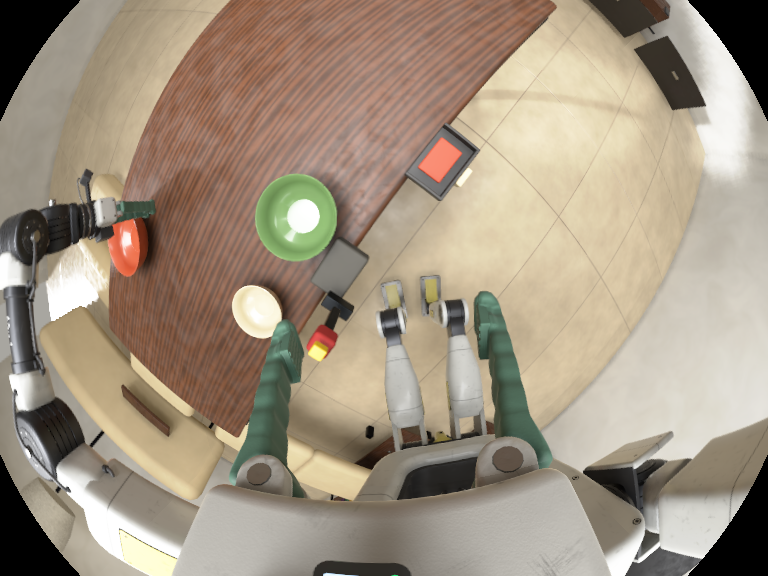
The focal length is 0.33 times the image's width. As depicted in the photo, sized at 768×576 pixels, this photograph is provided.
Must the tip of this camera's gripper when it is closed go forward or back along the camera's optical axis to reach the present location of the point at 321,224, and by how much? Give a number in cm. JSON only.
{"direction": "forward", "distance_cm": 26.7}

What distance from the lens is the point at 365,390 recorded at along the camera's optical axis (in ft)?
5.10

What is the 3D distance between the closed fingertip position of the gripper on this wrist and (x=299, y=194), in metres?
0.35

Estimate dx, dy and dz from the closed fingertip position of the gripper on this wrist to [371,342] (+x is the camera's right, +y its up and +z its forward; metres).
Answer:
(-0.073, -0.287, 1.255)

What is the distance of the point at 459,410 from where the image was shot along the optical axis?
64.8 centimetres

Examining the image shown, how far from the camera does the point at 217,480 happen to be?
1733 millimetres

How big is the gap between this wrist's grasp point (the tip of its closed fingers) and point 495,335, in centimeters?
7.9

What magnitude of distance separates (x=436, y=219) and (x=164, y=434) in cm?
227.2

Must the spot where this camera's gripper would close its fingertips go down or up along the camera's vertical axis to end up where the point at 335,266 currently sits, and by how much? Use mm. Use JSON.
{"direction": "up", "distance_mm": 65}

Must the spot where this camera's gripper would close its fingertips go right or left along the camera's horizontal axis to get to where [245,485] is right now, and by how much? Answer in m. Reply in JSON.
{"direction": "left", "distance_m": 0.044}

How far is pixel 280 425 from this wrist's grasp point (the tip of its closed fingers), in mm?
99

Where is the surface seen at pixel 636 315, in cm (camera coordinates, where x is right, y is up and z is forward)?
(217.7, -23.7, 138.4)

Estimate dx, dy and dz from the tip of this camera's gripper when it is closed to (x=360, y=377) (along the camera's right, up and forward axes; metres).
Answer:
(-0.149, -0.537, 1.343)

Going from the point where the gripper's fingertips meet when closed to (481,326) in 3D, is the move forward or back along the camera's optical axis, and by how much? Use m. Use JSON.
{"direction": "back", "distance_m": 0.044}

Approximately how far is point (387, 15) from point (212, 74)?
40.5 cm

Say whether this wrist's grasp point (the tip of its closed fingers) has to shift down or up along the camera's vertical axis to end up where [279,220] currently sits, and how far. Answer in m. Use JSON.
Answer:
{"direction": "up", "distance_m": 0.154}

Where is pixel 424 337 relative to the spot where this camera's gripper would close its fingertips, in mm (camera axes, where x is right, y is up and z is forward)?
(232, -257, 1242)

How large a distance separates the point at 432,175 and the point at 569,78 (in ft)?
5.22

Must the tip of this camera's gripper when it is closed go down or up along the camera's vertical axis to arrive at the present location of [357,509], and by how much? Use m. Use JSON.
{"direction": "down", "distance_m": 0.023}

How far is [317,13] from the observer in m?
0.29
